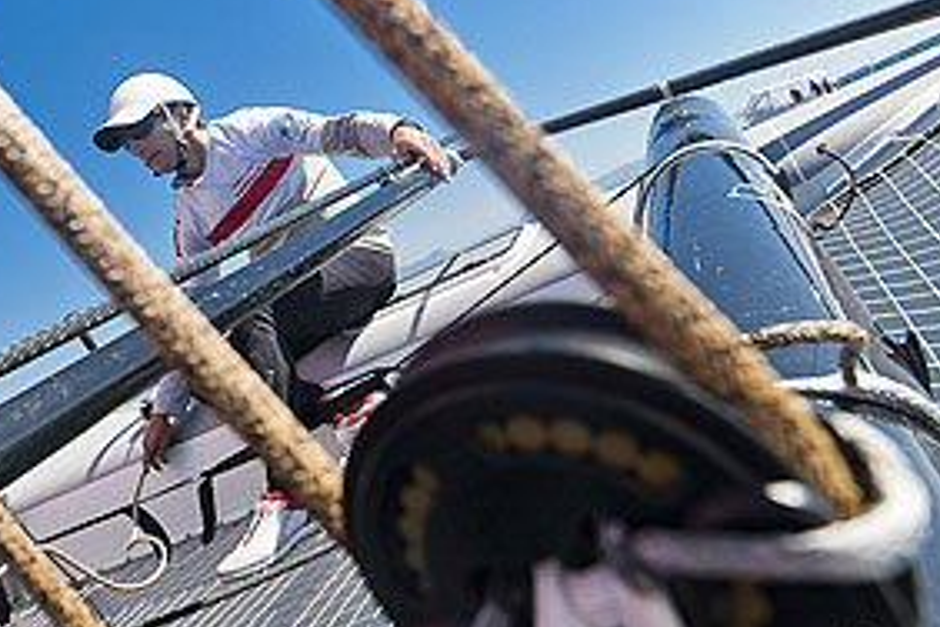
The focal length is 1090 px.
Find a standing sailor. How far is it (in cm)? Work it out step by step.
Location: (241, 201)
Edges: (248, 108), (288, 541)
Size in pixels = √((288 - 248)² + (541 - 108)²) = 435 px
Actual size ≈ 120.0 cm
Distance = focal length × actual size / size in pixels = 1090 × 120.0 / 435 = 300.7 cm
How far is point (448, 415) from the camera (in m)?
0.72
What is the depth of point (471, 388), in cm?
71.2
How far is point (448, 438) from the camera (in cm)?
72.4
